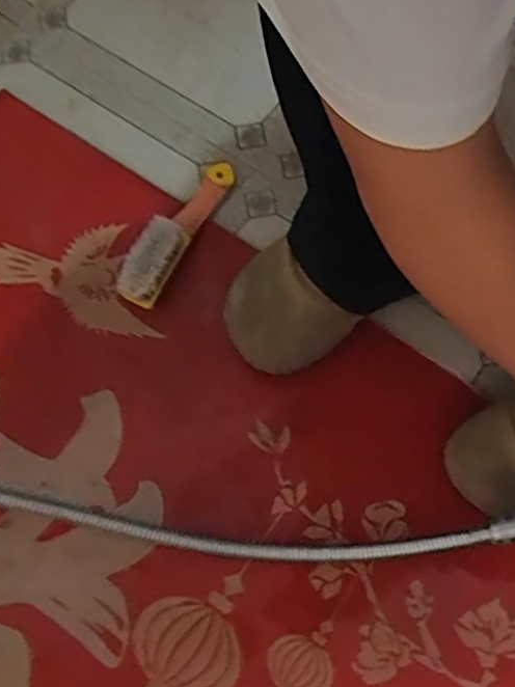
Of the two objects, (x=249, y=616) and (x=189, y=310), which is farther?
(x=189, y=310)

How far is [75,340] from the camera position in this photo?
22.75 inches

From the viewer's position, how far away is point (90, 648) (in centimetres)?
47.6

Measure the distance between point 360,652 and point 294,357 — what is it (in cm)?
22.8

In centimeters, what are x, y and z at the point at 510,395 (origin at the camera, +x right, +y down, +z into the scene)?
(19.1, 4.0, 47.7)

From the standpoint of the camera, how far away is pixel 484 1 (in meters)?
0.21

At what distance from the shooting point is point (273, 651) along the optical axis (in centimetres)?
46.3

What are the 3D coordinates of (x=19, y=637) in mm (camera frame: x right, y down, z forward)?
(-171, 214, 484)

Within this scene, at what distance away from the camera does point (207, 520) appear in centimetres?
50.4

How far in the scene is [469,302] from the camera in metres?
0.30

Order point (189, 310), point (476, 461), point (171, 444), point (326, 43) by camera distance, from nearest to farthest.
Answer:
point (326, 43) < point (476, 461) < point (171, 444) < point (189, 310)

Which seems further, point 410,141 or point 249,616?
point 249,616

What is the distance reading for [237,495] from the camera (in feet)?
1.68

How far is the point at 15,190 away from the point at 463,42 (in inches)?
21.51

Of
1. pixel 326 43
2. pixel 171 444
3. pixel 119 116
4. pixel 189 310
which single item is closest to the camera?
pixel 326 43

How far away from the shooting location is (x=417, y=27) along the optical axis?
8.39 inches

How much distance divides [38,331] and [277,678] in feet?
1.15

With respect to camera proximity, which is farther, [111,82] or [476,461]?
[111,82]

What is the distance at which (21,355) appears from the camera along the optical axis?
58.6 cm

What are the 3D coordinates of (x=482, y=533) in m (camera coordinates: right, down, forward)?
(0.152, 0.129, 0.423)

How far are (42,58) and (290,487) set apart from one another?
1.665 ft

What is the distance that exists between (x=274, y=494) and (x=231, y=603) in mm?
87

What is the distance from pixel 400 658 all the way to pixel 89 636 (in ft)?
0.74
